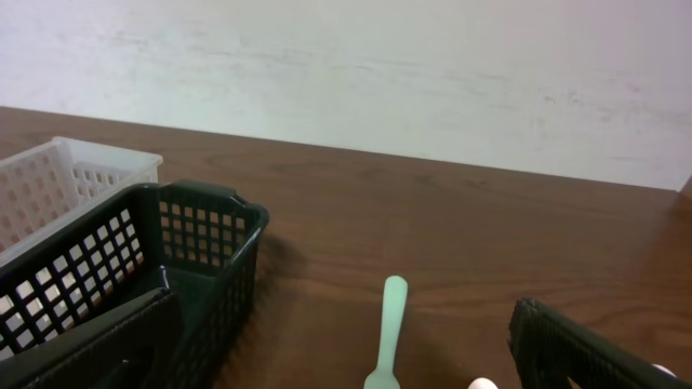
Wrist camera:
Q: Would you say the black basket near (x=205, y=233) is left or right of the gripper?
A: left
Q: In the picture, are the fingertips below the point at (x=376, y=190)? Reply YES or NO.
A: YES
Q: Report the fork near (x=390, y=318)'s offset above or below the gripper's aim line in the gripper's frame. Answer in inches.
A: down: 6.2 inches
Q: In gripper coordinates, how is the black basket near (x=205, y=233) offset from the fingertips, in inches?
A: left: 5.1 inches, down: 3.9 inches, forward: 8.2 inches
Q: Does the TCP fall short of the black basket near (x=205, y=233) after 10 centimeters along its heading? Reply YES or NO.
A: YES
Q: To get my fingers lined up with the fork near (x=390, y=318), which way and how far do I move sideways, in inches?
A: right: 1.6 inches
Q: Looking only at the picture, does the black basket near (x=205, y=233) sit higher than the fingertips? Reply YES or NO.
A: YES
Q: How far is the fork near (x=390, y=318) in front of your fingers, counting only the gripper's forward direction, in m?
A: about 0.164 meters
